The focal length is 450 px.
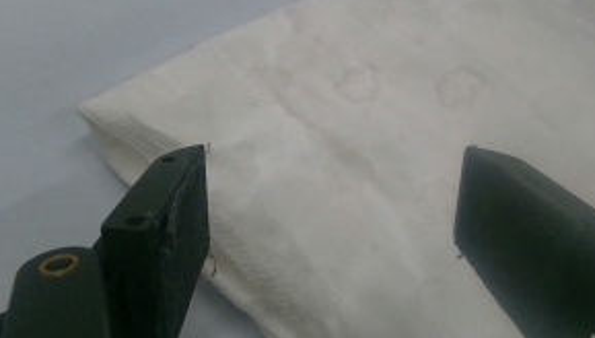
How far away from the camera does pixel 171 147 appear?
136mm

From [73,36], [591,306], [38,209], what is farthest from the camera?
[73,36]

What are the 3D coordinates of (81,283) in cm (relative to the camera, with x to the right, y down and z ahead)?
(-3.1, 1.6, 6.3)

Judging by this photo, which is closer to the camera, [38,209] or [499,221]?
[499,221]

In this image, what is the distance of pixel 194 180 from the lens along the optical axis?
90 mm

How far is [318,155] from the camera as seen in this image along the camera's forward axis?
152mm

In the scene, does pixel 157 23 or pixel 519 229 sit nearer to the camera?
pixel 519 229

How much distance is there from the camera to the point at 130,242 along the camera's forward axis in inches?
2.69

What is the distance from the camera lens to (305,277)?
132 millimetres

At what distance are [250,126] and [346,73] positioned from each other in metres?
0.045

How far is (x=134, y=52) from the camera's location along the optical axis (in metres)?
0.151

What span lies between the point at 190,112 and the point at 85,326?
0.099m

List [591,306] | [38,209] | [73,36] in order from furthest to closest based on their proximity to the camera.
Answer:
[73,36] > [38,209] > [591,306]

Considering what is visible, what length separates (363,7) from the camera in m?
0.181

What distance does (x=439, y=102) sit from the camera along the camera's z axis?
166mm

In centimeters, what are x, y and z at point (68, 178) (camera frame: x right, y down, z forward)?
(-6.5, 0.3, 12.5)

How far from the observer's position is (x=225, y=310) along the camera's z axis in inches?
4.78

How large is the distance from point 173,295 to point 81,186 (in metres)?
0.066

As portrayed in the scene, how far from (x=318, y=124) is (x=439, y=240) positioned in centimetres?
5.6

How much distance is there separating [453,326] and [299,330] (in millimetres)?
45

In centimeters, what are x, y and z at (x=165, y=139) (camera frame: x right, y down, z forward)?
(-4.1, -0.9, 13.7)
